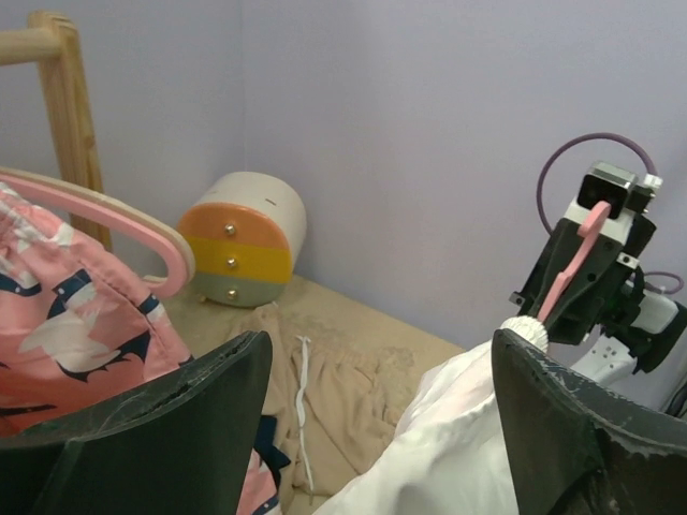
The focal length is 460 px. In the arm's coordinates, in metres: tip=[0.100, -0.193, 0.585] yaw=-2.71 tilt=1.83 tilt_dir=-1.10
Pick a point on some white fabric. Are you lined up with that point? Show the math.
White fabric: at (447, 428)
Going straight down, the gripper lands at: (355, 499)
Offset right in the picture: about 0.038 m
Offset up in the picture: about 0.029 m
Picture right, in the arm's axes = (cos(yaw), sin(yaw)) = (cos(-2.71), sin(-2.71)) = (-0.908, -0.418)
Picture up, in the arm's axes = (-sin(yaw), cos(yaw)) = (0.418, -0.908)
Move = offset right * picture right + offset up * picture up = 0.038 * (-0.908, -0.418) + 0.029 * (0.418, -0.908) = (-0.022, -0.042) m
Goal = tip + move = (0.100, -0.193) + (-0.022, -0.042) = (0.078, -0.235) m
Distance to move = sqrt((-0.022)^2 + (-0.042)^2) = 0.047 m
Lined up (within 0.02 m)? 0.047 >= 0.02, so no
